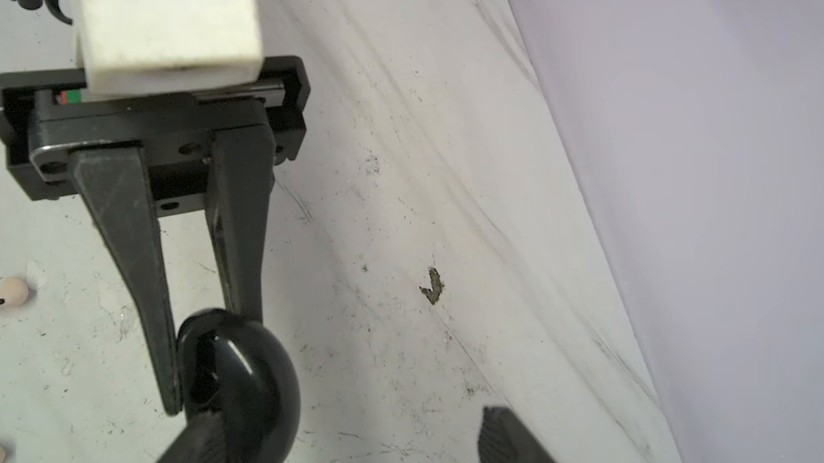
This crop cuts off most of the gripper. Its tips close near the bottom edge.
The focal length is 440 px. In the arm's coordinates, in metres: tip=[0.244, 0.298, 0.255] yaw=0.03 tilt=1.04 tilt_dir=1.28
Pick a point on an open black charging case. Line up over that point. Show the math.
Open black charging case: pixel (253, 398)
Going straight down, the gripper lands at: (284, 436)
Offset right in the picture ≈ -0.011 m
Offset up in the picture ≈ 0.008 m
Picture right, in the arm's axes = (cos(yaw), sin(yaw)) = (cos(0.03), sin(0.03)) = (1.000, 0.030)
Picture up, in the arm's axes = (-sin(yaw), cos(yaw)) = (-0.030, 1.000)
Move = offset right * picture right + offset up * picture up = -0.011 * (1.000, 0.030) + 0.008 * (-0.030, 1.000) = (-0.011, 0.008) m
New position = tip + move = (0.244, 0.298) + (-0.011, 0.008) = (0.233, 0.306) m
Length of the move = sqrt((-0.011)^2 + 0.008^2) = 0.014 m
Lined up before the move (within 0.02 m)? 0.014 < 0.02, so yes
